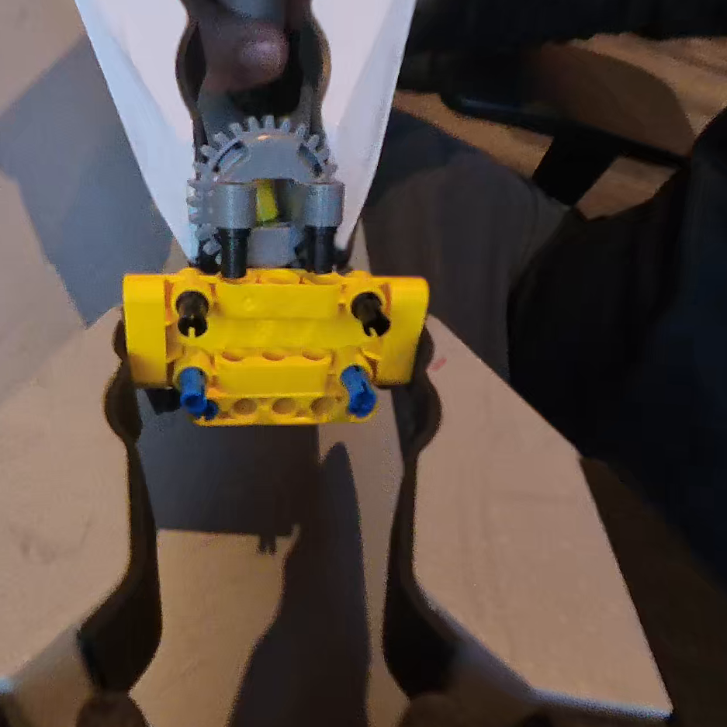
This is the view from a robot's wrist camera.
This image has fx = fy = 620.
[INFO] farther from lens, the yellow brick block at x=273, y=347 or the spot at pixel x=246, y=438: The spot at pixel x=246, y=438.
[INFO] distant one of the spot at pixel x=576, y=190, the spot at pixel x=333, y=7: The spot at pixel x=576, y=190.
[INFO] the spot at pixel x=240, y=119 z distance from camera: 0.244m.
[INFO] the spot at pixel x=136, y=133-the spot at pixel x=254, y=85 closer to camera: The spot at pixel x=136, y=133.
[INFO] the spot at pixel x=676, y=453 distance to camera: 0.283m.
